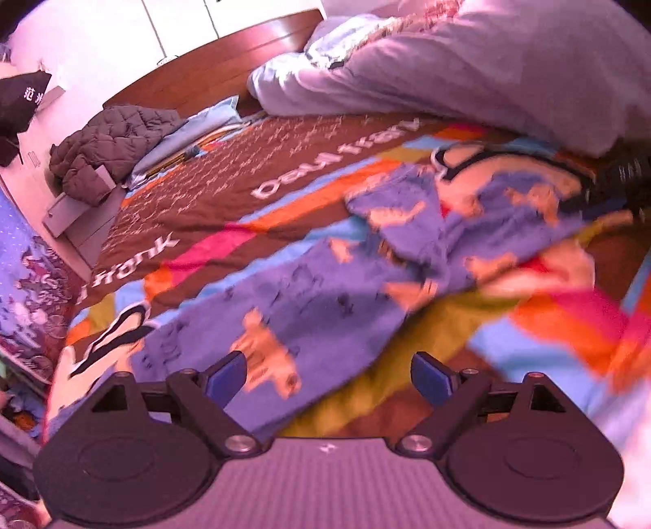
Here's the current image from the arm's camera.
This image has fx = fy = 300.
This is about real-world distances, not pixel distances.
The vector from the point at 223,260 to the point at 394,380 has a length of 288 millimetres.
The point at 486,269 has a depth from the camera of 228 millimetres.
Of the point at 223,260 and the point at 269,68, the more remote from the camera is the point at 269,68.
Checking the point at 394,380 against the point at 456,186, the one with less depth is the point at 394,380.
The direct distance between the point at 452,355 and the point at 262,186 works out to 483 millimetres.
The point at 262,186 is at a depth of 556 millimetres.
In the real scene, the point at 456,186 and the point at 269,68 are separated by 1309 millimetres, point to point.
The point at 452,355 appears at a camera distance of 187 millimetres.
